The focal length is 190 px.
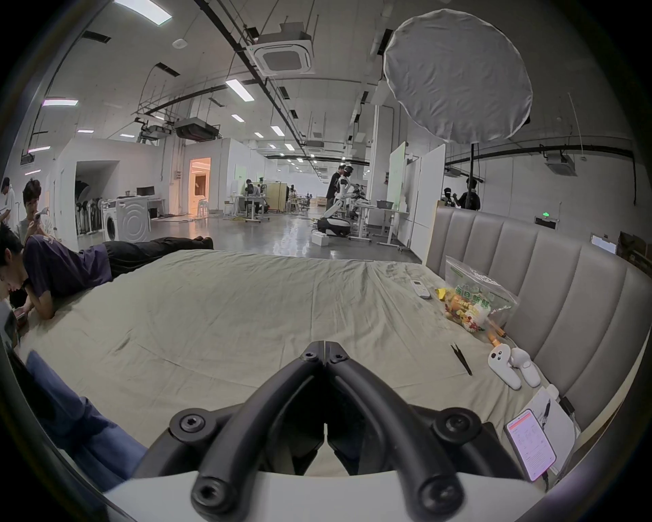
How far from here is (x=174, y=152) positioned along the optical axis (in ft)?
16.119

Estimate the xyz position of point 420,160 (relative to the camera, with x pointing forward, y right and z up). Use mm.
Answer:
(2892, 1696, 1807)

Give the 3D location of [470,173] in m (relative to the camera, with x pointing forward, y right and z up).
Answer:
(1.023, 1.024, 0.622)

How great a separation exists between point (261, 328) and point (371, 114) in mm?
7504

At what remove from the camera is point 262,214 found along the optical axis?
19.447ft

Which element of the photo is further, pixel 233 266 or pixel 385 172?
pixel 385 172

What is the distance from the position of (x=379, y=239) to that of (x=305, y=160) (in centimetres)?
472.3

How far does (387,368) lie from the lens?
34.9 cm

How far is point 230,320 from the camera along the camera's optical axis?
447 mm

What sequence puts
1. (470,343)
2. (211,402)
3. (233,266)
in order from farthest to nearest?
(233,266)
(470,343)
(211,402)

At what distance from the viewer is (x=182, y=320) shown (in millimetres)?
403

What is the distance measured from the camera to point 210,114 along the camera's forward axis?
4.761 m

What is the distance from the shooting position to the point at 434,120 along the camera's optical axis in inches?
32.16

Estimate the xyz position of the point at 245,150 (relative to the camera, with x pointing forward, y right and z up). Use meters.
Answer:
(6.520, -3.249, 4.454)

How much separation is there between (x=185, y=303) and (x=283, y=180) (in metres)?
7.474

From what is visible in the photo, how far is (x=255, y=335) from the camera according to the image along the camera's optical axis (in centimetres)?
41.2

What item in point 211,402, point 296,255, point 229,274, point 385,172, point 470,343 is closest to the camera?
point 211,402

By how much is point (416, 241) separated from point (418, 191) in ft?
2.955

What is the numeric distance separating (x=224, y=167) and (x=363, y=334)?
24.650ft

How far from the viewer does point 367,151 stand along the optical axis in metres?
6.602

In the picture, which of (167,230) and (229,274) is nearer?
(229,274)

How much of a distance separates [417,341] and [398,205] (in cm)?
350.4
